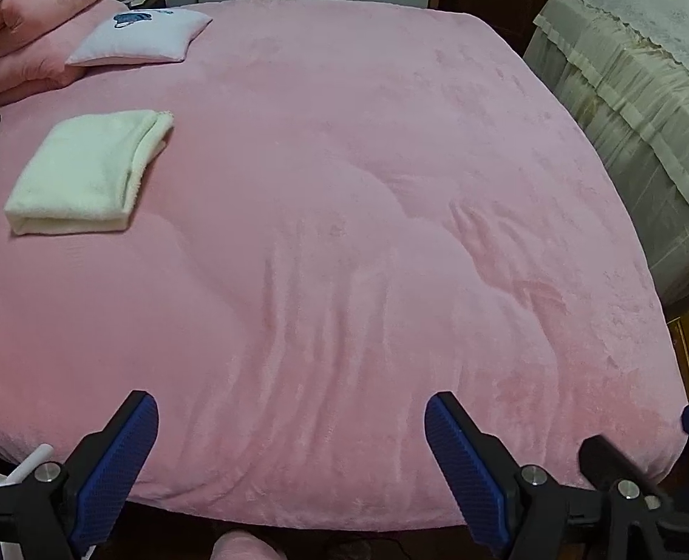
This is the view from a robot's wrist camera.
<question>depth of the pink bed cover located at (320, 225)</question>
<answer>22.4 in</answer>
<question>Who's farther from the camera here, the white cushion located at (141, 37) or pixel (73, 169)?</question>
<answer>The white cushion located at (141, 37)</answer>
<question>The cream garment located at (89, 174) closer than the folded pink quilt located at (34, 31)?</question>
<answer>Yep</answer>
<question>For this image, is pixel (303, 277) less than 33 in away from the camera?</question>
<answer>Yep</answer>
<question>From the camera, how far is pixel (209, 371)?</question>
<answer>17.0 in</answer>
<question>What is the depth value of pixel (454, 118)?</question>
<answer>31.0 in</answer>
<question>The cream garment located at (89, 174) is how far from pixel (300, 2)?</question>
<answer>52.0 in</answer>
